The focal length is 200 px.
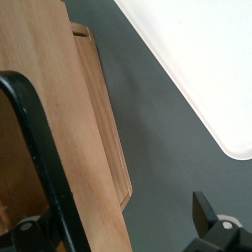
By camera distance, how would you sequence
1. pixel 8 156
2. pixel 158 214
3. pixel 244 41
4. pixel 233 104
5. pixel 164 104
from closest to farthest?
1. pixel 8 156
2. pixel 244 41
3. pixel 233 104
4. pixel 164 104
5. pixel 158 214

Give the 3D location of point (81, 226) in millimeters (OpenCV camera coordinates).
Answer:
(-25, 58, 118)

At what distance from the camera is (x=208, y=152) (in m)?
0.351

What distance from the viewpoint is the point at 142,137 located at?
0.395 metres

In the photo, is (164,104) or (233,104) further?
(164,104)

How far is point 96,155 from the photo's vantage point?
0.634 feet

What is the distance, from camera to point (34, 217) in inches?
4.55

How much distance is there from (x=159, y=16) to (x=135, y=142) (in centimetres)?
22.7

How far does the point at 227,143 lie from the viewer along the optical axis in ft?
1.085

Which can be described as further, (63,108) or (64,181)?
(63,108)

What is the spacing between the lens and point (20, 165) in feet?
0.462

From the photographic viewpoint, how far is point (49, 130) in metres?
0.112

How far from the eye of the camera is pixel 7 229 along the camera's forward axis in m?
0.126

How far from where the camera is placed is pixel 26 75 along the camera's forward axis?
0.492ft

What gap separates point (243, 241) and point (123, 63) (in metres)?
0.329

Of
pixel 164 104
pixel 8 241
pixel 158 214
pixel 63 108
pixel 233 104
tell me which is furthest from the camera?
pixel 158 214

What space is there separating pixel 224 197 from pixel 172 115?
18.4 cm

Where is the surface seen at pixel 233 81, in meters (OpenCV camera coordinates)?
(0.167, -0.069, 0.300)

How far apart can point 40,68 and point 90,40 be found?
0.759 ft

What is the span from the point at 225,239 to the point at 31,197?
122 millimetres

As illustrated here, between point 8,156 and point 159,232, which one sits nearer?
point 8,156

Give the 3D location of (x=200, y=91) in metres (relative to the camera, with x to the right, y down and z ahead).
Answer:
(0.122, -0.057, 0.324)

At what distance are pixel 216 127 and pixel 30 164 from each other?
287 mm
